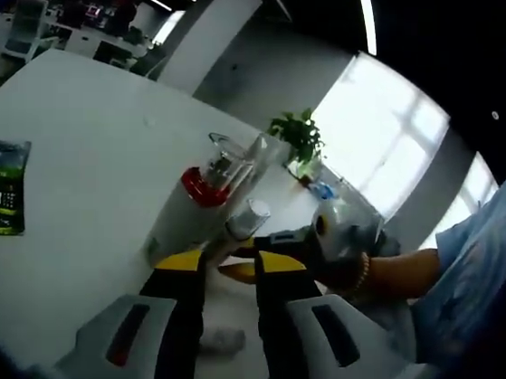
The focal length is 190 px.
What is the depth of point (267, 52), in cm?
291.4
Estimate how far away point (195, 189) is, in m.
0.148
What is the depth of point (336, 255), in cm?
17.1
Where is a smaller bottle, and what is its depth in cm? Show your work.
Pixel: (243, 224)
Edges: (225, 223), (244, 242)
Size in the image = √((244 - 225)² + (242 - 223)²) = 27 px
True size ≈ 2.9 cm
Depth = focal length × true size / size in the image = 190 × 2.9 / 27 = 20.4 cm
